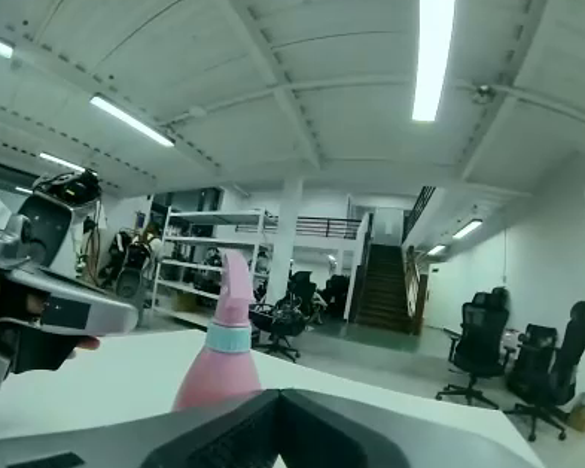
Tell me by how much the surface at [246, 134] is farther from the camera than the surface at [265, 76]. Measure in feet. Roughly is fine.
4
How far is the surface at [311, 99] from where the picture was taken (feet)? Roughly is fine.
7
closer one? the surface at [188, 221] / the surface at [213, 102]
surface at [213, 102]
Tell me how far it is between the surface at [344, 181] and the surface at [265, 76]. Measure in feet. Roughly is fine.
6
